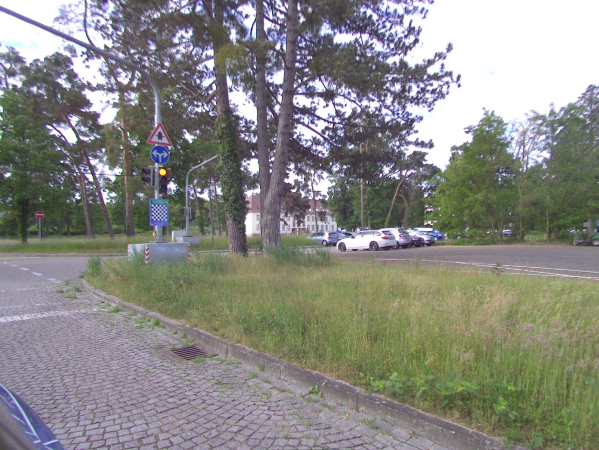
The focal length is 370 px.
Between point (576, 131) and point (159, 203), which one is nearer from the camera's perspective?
point (576, 131)

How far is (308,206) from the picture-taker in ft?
138

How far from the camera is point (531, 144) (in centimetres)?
2525

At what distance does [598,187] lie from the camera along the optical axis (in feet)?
77.6

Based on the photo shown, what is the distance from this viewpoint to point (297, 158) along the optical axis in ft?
69.3

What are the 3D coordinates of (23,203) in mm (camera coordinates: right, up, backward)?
(-24609, 1873, -34555)

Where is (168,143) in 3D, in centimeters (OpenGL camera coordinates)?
(-428, 260, -1248)

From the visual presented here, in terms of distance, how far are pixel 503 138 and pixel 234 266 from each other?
26132mm

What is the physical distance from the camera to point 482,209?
26869mm

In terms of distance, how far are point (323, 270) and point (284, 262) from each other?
3.95 feet

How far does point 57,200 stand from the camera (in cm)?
3558

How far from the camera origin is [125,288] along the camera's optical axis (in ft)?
29.8

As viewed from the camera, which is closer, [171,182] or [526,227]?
[526,227]

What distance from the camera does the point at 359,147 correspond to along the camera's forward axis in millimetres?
20071

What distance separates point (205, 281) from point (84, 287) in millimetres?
4064

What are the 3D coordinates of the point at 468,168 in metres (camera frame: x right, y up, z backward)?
(14.11, 4.60, -30.62)

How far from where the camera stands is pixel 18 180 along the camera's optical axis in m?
32.6

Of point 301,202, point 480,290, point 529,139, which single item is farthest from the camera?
point 301,202

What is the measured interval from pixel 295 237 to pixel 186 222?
10.8m

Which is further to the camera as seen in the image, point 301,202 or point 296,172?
point 301,202

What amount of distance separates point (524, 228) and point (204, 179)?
55.0 meters

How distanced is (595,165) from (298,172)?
19.9m

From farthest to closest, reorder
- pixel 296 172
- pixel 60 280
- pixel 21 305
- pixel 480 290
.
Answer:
pixel 296 172, pixel 60 280, pixel 21 305, pixel 480 290
